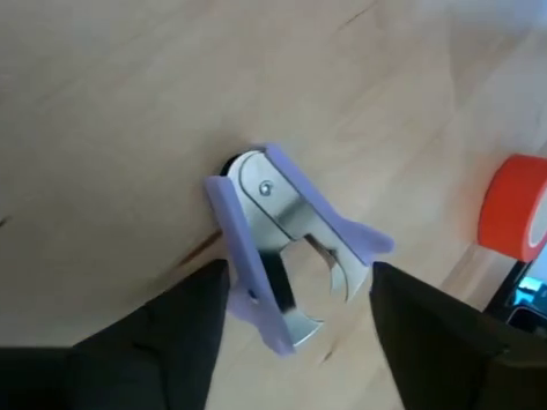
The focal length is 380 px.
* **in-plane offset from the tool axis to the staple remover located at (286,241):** left 0.003 m and up 0.013 m
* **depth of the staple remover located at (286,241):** 0.102 m
